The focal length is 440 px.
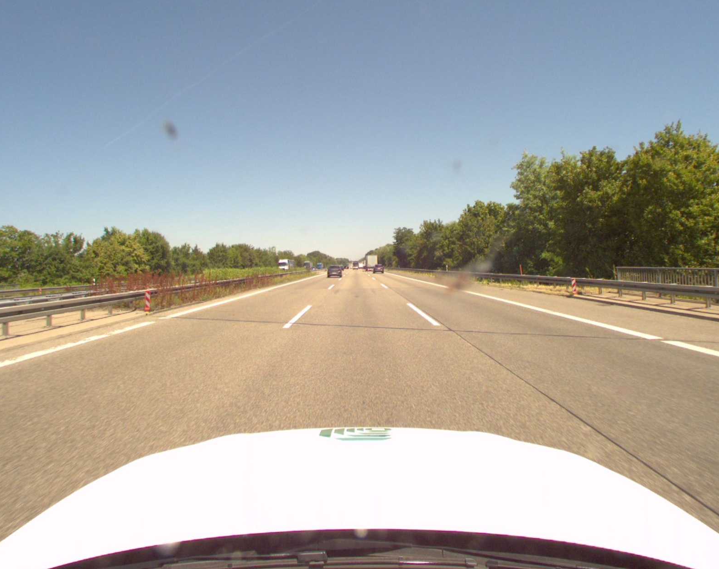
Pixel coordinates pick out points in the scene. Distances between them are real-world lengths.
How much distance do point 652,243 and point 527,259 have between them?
39.8ft

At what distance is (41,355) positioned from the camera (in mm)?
7525

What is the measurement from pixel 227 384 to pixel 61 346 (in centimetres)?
494

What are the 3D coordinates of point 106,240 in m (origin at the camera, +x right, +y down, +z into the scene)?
(-36.77, -6.38, 63.04)

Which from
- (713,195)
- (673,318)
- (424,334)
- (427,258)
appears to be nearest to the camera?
(424,334)

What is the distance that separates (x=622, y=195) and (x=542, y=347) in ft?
56.1

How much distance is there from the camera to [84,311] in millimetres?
13948

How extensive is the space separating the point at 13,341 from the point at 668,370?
1122 cm

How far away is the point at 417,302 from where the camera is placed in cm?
1649

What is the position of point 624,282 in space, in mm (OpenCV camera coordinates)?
(9290, -87, 15774)

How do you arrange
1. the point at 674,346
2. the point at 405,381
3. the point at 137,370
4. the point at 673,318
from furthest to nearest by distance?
1. the point at 673,318
2. the point at 674,346
3. the point at 137,370
4. the point at 405,381

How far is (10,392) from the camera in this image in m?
5.32

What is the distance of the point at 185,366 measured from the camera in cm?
662

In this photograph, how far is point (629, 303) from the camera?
14438 mm

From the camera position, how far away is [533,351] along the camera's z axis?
295 inches

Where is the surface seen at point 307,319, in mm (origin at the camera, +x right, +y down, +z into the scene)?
(-1426, 920, 12064)

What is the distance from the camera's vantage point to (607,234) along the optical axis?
24.2 m

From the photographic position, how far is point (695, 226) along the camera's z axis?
715 inches

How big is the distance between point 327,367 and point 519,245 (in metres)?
32.4

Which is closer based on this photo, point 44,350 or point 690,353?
point 690,353

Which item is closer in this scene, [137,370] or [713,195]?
[137,370]

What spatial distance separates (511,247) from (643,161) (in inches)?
763

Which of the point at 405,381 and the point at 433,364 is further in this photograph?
the point at 433,364
